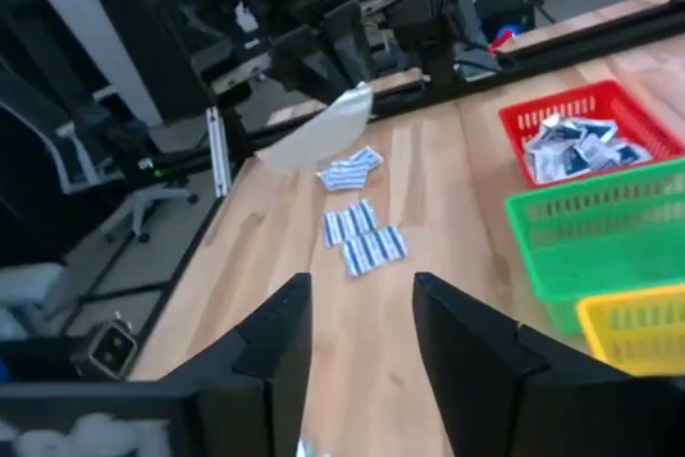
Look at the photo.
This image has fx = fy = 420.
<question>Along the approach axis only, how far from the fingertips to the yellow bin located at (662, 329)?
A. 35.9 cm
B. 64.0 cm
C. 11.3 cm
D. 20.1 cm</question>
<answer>C</answer>
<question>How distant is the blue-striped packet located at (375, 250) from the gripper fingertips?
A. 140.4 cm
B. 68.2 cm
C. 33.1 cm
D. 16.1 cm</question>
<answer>C</answer>
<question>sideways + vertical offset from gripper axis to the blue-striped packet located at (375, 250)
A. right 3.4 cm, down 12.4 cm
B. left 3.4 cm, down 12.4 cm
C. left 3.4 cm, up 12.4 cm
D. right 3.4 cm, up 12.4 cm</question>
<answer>A</answer>
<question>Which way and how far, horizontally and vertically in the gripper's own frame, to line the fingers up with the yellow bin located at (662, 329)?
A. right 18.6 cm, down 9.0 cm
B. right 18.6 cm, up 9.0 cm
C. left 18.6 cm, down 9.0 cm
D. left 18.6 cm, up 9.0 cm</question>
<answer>A</answer>
